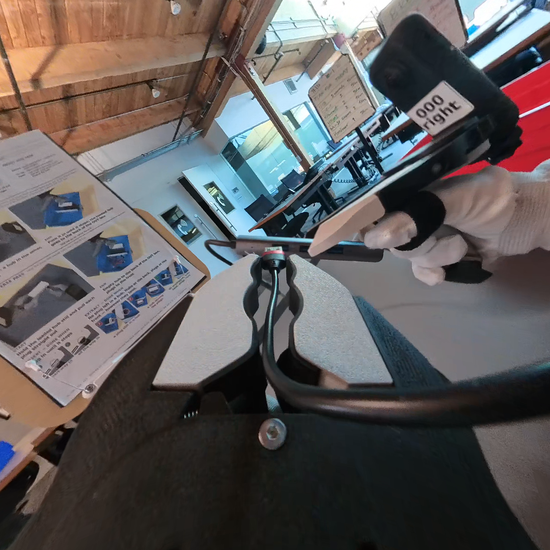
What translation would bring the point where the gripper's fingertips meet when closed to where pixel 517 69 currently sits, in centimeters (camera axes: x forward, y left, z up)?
(114.0, -134.8, 113.2)

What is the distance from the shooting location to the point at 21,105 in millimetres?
2197

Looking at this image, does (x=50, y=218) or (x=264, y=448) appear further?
(x=50, y=218)

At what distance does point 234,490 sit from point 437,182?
200 mm

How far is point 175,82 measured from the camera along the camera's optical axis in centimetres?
413.9

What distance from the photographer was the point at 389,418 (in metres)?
0.056

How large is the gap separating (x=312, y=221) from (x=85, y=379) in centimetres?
438.3

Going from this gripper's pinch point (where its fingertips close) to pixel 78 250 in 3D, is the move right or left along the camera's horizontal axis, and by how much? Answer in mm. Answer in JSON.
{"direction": "left", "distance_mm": 339}

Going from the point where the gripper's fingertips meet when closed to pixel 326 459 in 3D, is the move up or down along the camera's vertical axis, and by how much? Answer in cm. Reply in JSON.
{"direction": "down", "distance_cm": 4.6}

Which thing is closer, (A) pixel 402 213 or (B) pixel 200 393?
(B) pixel 200 393

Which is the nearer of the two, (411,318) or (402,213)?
(402,213)

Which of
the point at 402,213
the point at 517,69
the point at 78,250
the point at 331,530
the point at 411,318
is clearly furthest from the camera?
the point at 517,69

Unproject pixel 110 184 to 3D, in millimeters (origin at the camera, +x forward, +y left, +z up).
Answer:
(4198, 2999, 1655)

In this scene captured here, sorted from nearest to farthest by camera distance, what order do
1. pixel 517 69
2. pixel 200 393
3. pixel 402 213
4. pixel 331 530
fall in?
pixel 331 530 → pixel 200 393 → pixel 402 213 → pixel 517 69

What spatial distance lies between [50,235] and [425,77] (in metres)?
0.544

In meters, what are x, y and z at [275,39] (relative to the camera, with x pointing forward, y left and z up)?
(4.654, -0.014, 4.741)

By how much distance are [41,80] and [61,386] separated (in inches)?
138.94

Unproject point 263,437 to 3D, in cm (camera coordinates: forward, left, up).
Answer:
(5.0, 0.2, -3.5)

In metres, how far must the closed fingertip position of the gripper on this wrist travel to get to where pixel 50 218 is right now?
0.476

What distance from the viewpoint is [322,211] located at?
13.785 ft

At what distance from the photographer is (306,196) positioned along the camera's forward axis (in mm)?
2661

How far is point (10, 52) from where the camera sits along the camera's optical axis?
2.190m

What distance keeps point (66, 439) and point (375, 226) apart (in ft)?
7.168

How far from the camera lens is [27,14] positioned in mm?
2082

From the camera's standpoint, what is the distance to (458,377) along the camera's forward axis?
0.631ft

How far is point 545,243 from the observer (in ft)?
0.536

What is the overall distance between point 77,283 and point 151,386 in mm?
434
